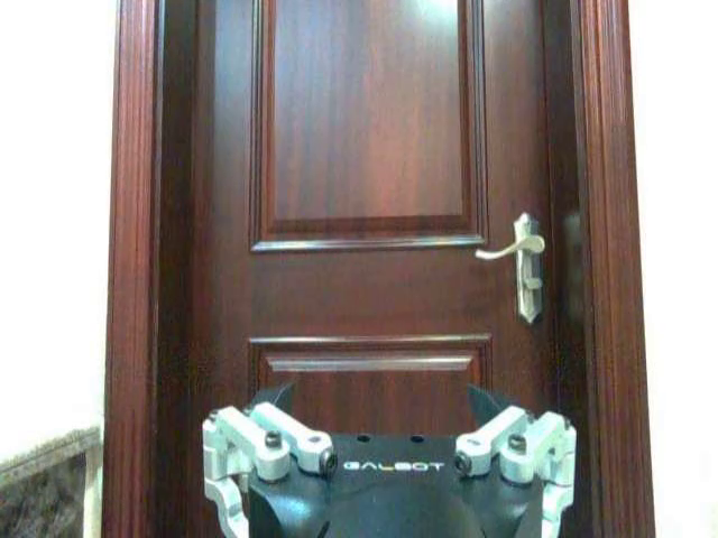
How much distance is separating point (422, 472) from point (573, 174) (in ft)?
1.885

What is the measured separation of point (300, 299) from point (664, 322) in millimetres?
565

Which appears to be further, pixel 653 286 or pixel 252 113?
pixel 252 113

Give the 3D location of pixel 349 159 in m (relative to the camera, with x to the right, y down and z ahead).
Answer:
(-0.026, -0.158, 0.670)

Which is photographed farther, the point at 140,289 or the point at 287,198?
the point at 287,198

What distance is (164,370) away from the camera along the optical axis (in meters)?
0.583

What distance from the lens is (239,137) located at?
26.75 inches

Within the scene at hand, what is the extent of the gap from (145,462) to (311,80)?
21.69 inches

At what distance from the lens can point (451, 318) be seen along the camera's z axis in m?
0.643

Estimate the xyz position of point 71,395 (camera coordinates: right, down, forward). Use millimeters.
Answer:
(-442, 136, 556)

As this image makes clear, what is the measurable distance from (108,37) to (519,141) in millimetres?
720

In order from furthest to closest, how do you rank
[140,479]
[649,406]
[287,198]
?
[287,198] > [140,479] > [649,406]

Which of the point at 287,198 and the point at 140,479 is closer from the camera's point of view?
the point at 140,479

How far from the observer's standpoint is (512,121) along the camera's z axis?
2.161ft

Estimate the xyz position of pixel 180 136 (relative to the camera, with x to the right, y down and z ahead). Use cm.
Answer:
(-31.7, -18.1, 63.4)

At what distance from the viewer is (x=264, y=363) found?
2.128ft

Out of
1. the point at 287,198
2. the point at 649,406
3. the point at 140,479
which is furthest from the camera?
the point at 287,198

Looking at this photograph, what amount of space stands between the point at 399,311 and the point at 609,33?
45.3 centimetres

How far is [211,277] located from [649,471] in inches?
28.07

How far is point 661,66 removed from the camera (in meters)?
0.553

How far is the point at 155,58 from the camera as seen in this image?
0.587 m

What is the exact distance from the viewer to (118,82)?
0.582 m

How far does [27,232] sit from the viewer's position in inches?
23.24
